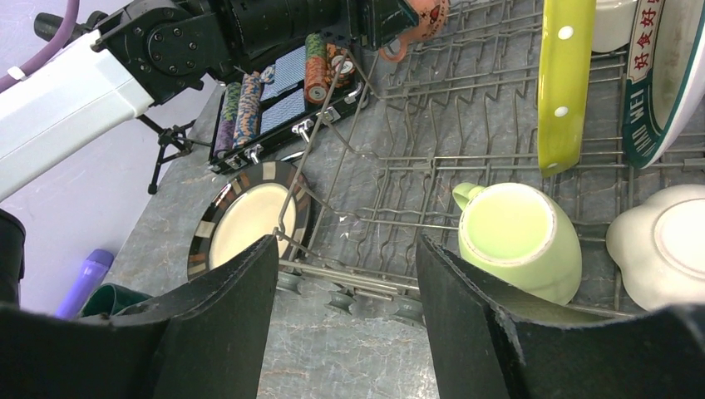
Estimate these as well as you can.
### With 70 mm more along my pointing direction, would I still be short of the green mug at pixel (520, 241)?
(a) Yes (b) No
b

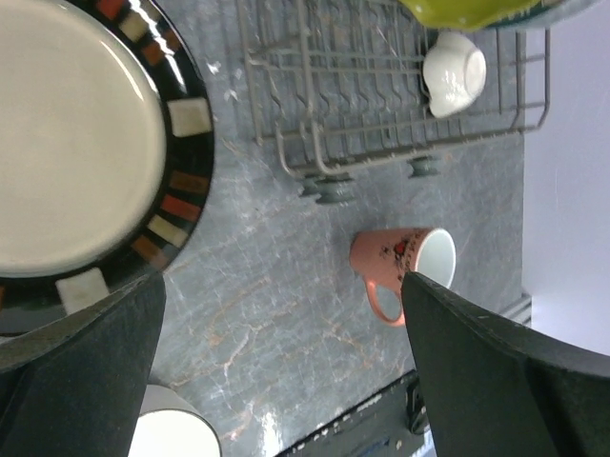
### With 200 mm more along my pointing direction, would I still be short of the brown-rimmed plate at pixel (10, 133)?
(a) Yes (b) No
b

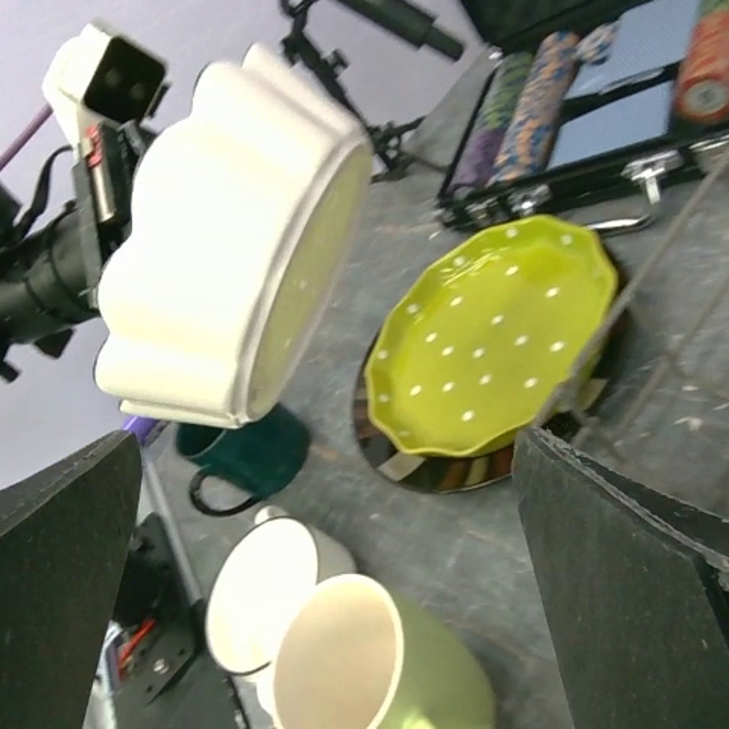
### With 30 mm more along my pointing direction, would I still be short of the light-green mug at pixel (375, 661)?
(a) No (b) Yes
a

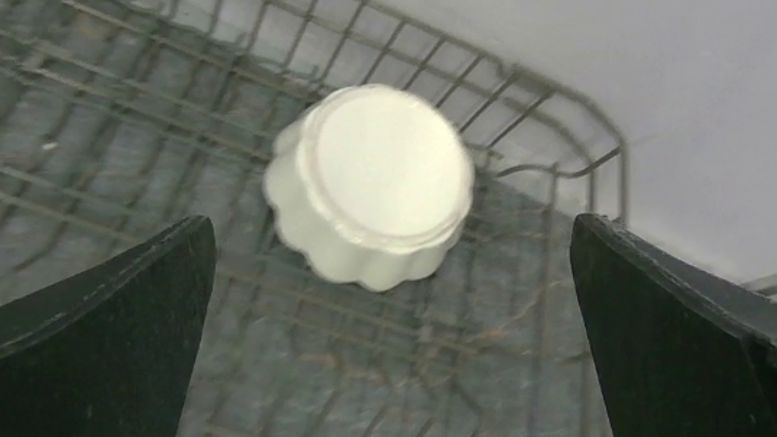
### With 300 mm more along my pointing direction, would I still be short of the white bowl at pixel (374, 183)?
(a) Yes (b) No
b

